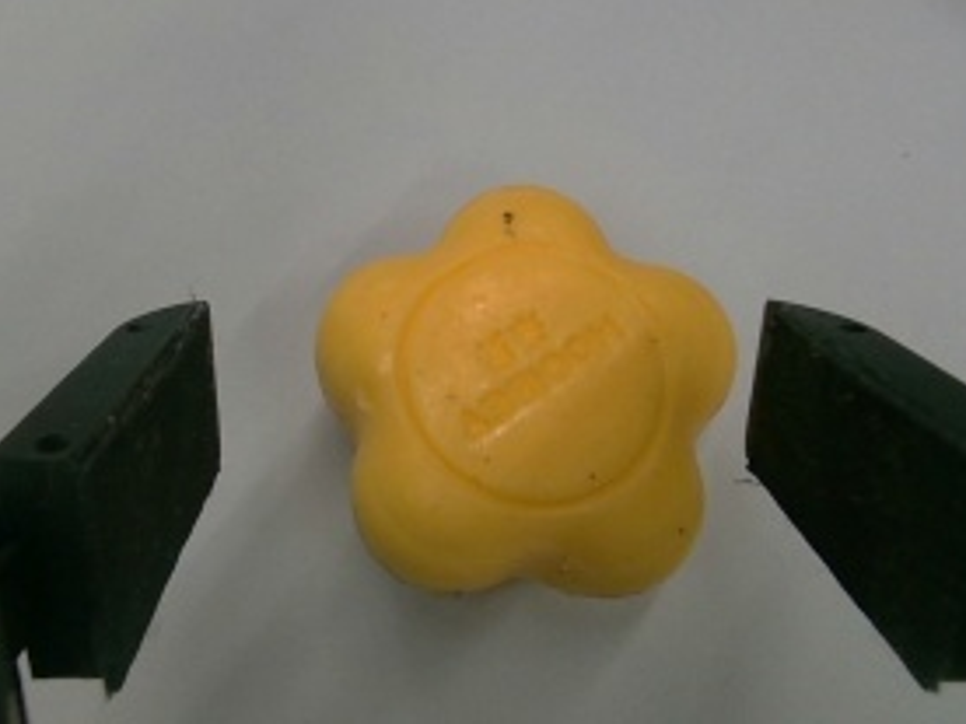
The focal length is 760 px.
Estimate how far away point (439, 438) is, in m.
0.10
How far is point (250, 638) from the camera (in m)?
0.13
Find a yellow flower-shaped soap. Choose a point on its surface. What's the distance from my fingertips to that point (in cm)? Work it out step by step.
Where the fingertips would meet: at (467, 355), depth: about 11.4 cm
Yellow flower-shaped soap: at (523, 355), depth: about 10.9 cm
Ahead = object depth - fingertip depth = 10.9 - 11.4 = -0.5 cm
Right of the fingertips: about 0.8 cm
Down from the fingertips: about 0.0 cm
Straight-line distance = sqrt(ahead^2 + right^2 + down^2) = sqrt((-0.5)^2 + 0.8^2 + 0.0^2) = 0.9 cm
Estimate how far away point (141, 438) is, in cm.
7.6
